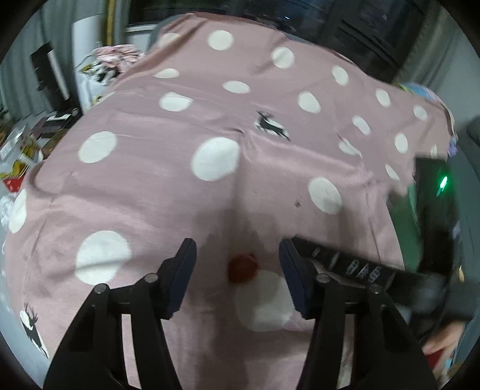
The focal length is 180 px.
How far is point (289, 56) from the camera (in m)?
0.41
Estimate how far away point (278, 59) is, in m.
0.41
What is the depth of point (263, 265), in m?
0.19
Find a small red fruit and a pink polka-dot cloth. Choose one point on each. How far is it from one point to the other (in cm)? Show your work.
Small red fruit: pixel (242, 268), depth ≈ 16.0 cm
Pink polka-dot cloth: pixel (180, 186), depth ≈ 21.6 cm
Offset in the image plane ≈ 10.8 cm
Depth offset = 21.6 − 16.0 = 5.6 cm
Distance = √(offset in the image plane² + depth offset²) = √(10.8² + 5.6²) = 12.2 cm
